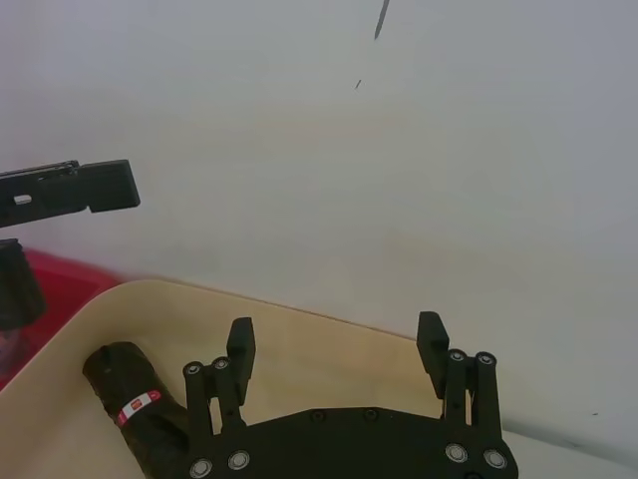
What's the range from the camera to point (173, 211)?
Point (173, 211) is at a depth of 32.9 cm.
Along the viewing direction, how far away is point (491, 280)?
Along the camera's viewing axis, point (491, 280) is 26.1 cm out.
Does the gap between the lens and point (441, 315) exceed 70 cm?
no
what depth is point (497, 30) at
From the lens, point (497, 30) is about 17.4 cm away.
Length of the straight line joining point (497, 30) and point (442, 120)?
The distance from point (497, 30) to point (442, 120) is 4.8 cm.
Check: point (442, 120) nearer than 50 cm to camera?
yes
